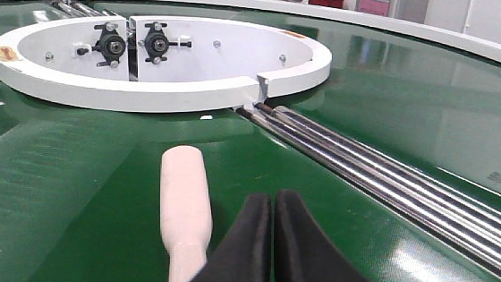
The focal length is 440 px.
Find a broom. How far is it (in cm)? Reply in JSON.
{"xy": [185, 203], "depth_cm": 34.3}
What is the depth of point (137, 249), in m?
0.375
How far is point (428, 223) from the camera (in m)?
0.446
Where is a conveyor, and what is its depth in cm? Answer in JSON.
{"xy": [225, 98], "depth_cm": 66.7}
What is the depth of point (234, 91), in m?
0.673
